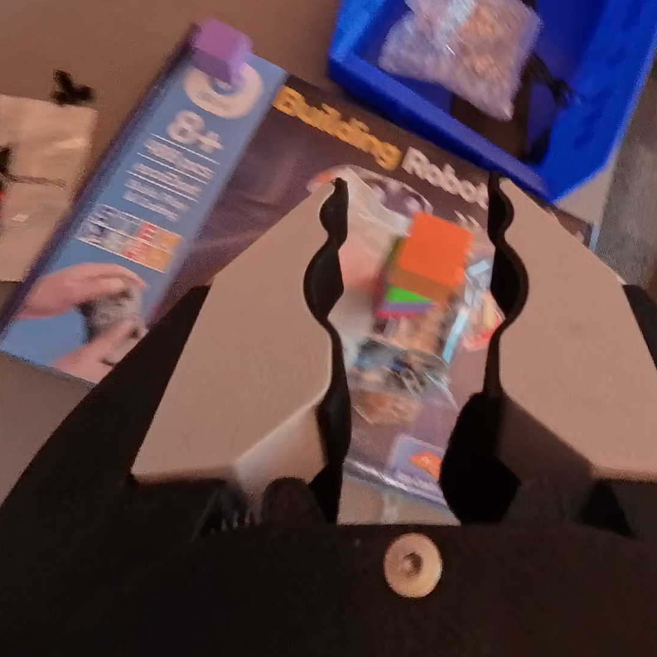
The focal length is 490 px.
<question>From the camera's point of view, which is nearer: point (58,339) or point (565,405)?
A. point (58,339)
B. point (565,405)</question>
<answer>B</answer>
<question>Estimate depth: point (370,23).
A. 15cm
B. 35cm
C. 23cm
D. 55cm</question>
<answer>B</answer>
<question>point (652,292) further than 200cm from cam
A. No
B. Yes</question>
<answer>A</answer>
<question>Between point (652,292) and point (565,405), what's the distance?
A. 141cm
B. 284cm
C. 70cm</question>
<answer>A</answer>
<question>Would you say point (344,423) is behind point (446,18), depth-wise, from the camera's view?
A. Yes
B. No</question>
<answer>B</answer>
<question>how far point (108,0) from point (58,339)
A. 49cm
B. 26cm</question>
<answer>B</answer>
